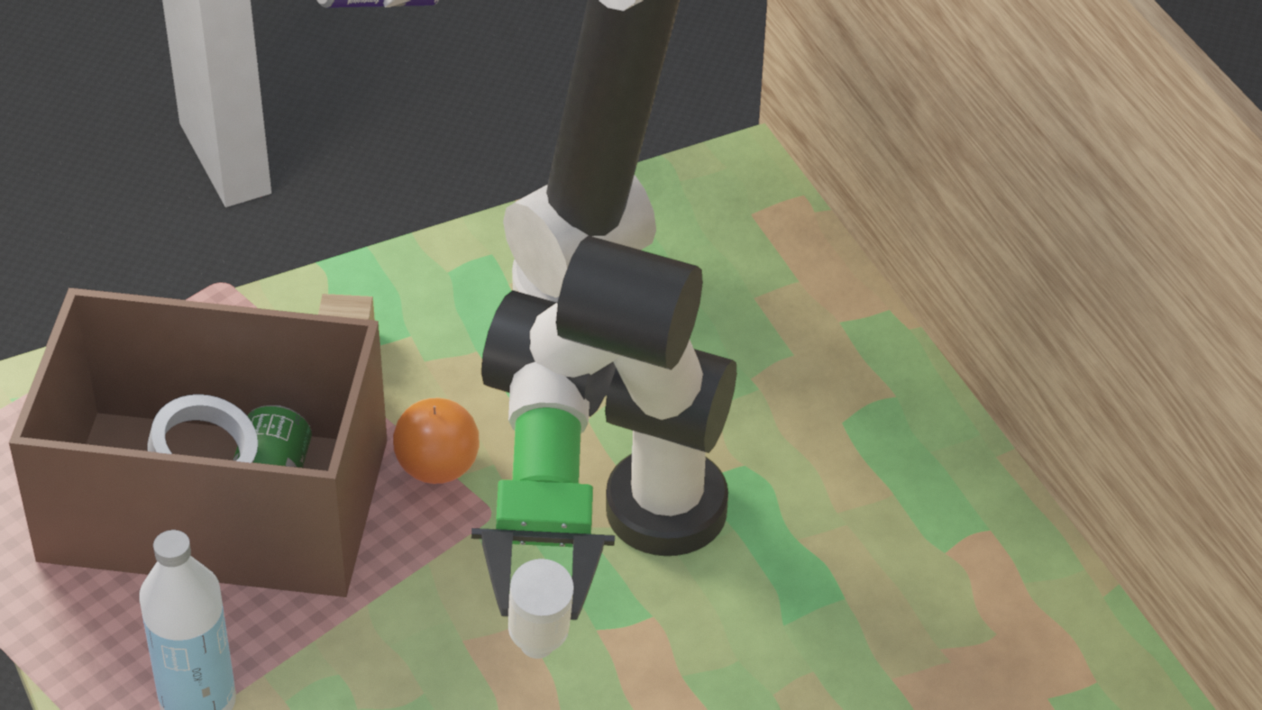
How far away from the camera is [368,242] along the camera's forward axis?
4147 millimetres

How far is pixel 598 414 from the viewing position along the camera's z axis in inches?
105.35

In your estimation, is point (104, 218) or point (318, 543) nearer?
point (318, 543)

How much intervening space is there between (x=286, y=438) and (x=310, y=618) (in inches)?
7.20

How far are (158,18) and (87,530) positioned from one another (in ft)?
7.138

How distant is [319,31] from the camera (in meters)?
4.499

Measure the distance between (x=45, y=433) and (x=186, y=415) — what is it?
13.2 centimetres

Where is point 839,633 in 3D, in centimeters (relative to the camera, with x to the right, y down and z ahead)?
(19.5, 26.0, 249.0)

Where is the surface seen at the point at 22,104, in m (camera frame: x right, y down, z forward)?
(-0.994, -0.410, 4.358)

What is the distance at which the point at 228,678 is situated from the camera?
2388mm

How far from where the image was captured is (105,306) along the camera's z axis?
2547 millimetres

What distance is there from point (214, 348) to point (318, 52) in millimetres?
1958

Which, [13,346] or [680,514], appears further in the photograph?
[13,346]

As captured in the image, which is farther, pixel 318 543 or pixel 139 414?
pixel 139 414

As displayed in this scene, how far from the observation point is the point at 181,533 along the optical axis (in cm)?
227.5

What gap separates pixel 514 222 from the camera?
2710 millimetres

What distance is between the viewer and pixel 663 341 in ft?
7.147
